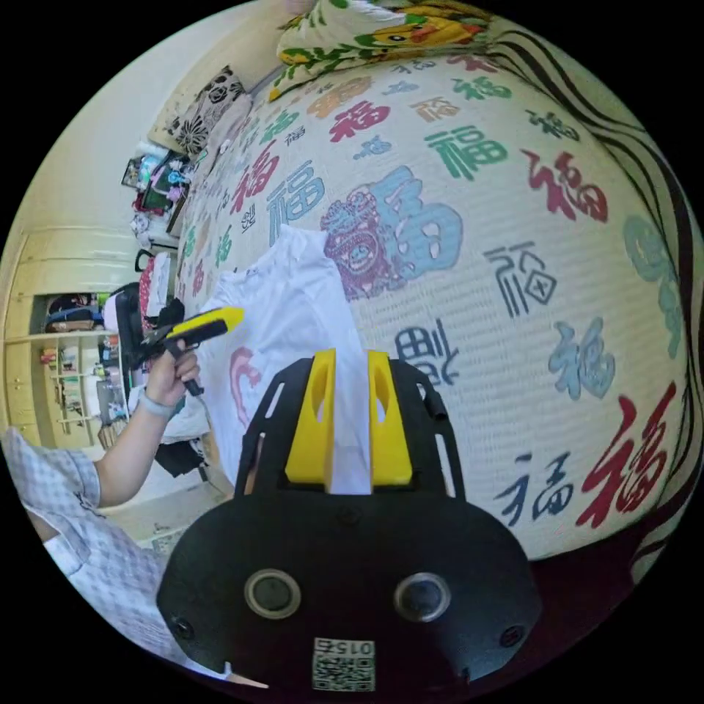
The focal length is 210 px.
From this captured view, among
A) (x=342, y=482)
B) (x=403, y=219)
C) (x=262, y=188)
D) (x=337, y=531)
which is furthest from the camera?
(x=262, y=188)

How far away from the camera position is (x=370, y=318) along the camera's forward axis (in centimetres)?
21.4

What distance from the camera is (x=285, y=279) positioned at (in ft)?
0.913

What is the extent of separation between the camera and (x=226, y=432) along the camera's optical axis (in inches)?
17.15

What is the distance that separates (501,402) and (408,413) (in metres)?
0.135

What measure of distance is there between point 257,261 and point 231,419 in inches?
13.23

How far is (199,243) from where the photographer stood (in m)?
0.558

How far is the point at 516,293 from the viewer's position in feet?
0.464

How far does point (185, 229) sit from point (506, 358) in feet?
4.342

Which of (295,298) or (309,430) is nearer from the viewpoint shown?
(309,430)

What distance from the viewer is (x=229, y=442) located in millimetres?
433

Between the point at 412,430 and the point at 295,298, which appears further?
the point at 295,298

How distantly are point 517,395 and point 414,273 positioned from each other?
148 mm

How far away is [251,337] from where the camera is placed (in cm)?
33.2

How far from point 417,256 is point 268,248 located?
249mm

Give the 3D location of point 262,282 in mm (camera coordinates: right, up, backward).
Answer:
(-144, 123, -311)

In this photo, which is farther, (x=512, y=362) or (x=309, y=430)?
(x=512, y=362)

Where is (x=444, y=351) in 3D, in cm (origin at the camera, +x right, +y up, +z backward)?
(8.7, 0.5, -17.9)

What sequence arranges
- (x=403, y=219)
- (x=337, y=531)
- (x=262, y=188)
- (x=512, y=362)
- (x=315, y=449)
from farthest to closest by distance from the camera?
(x=262, y=188)
(x=403, y=219)
(x=512, y=362)
(x=315, y=449)
(x=337, y=531)

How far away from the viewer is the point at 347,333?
0.750 feet

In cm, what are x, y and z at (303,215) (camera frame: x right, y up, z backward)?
(-6.8, 20.9, -26.2)

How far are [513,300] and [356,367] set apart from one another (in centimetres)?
16.9

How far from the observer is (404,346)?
7.78 inches
